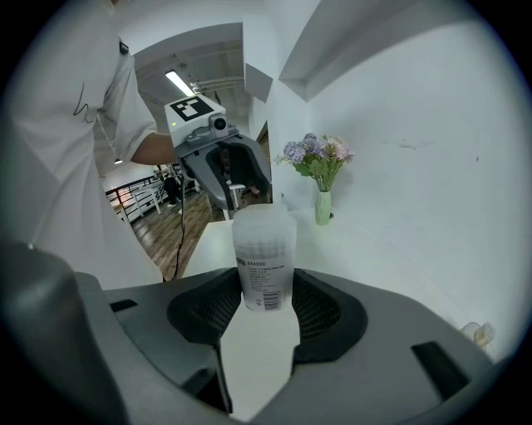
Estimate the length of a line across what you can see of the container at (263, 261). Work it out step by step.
Physical size ≈ 4.1 cm
Edges: (236, 257), (293, 257)
Size in the image = 293 − 236 = 57 px
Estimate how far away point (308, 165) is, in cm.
34.3
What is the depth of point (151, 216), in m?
3.069
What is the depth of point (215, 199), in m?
0.124
